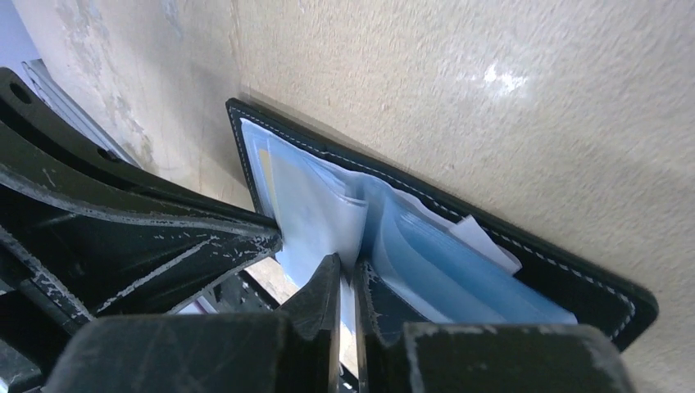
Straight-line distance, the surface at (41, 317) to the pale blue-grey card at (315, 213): 0.103 metres.
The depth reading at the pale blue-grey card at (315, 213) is 0.142 metres.
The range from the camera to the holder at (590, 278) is 0.085 metres.
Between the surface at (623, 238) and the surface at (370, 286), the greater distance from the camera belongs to the surface at (370, 286).
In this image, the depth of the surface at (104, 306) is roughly 0.133 metres.
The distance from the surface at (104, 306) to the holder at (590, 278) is 0.160 metres.
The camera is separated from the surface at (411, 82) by 0.095 metres.
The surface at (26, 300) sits 0.118 metres from the camera.
